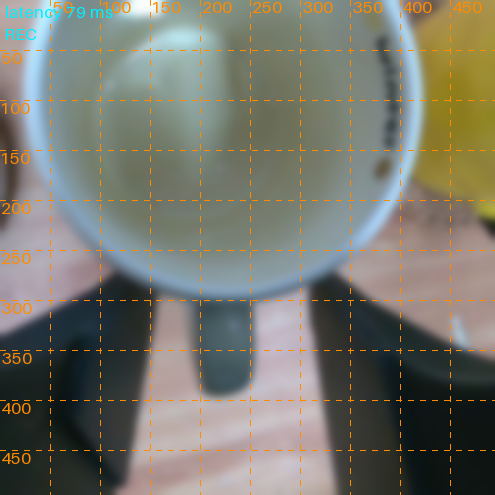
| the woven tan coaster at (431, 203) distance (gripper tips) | 11.3 centimetres |
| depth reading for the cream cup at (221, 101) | 17.8 centimetres |
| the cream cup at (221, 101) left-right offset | 0.6 centimetres to the left |
